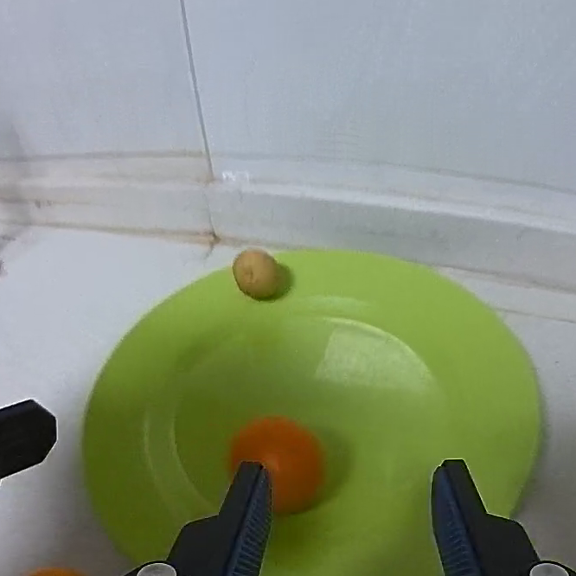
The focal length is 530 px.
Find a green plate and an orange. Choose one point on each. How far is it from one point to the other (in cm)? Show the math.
Green plate: at (431, 361), depth ≈ 27.1 cm
Orange: at (284, 456), depth ≈ 20.2 cm
Difference in the image plane ≈ 7.5 cm
Depth difference = 27.1 − 20.2 = 6.9 cm
Straight-line distance = √(difference in the image plane² + depth difference²) = √(7.5² + 6.9²) = 10.2 cm
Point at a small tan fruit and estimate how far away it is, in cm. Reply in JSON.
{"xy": [258, 272], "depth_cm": 30.4}
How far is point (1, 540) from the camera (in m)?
0.20
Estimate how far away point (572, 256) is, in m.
0.30
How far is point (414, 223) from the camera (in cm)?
32.3
